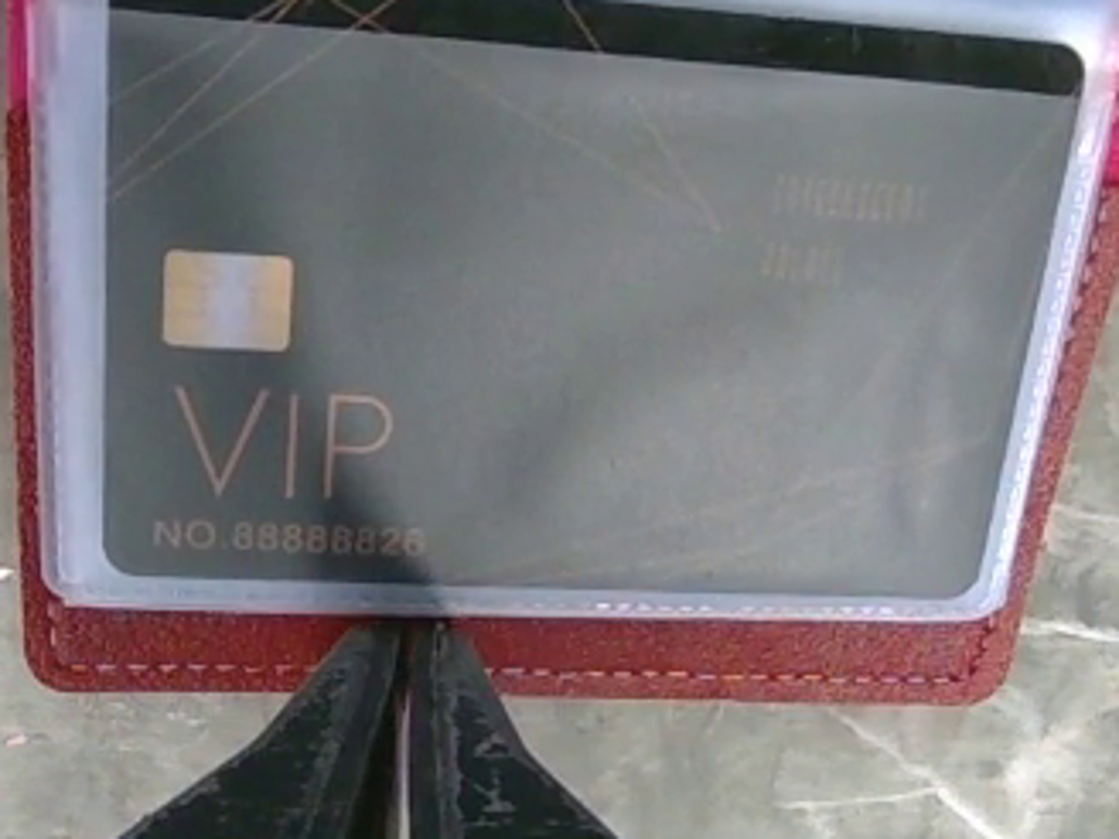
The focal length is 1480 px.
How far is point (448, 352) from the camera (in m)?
0.132
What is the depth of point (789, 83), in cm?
12.7
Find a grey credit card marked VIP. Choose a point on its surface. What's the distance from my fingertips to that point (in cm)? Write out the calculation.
Where the fingertips would meet: pixel (406, 656), depth ≈ 14.9 cm
Grey credit card marked VIP: pixel (574, 267), depth ≈ 13.0 cm
Forward = object depth - fingertip depth = 13.0 - 14.9 = -1.9 cm
Right of the fingertips ≈ 1.6 cm
Down from the fingertips ≈ -3.6 cm
Straight-line distance = √(forward² + right² + down²) = √((-1.9)² + 1.6² + (-3.6)²) = 4.4 cm
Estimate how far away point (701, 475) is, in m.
0.139
